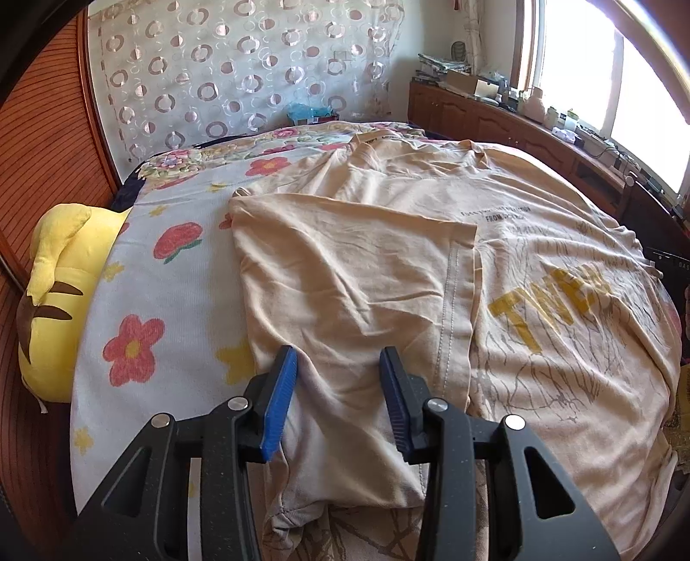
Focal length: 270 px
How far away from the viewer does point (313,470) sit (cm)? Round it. ~9 cm
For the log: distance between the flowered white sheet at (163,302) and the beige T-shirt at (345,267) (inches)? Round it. ~5 in
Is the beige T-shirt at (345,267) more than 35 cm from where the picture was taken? nope
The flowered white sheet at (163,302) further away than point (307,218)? nope
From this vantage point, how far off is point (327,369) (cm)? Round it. ~12 cm
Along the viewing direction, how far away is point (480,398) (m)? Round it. ~0.10 m
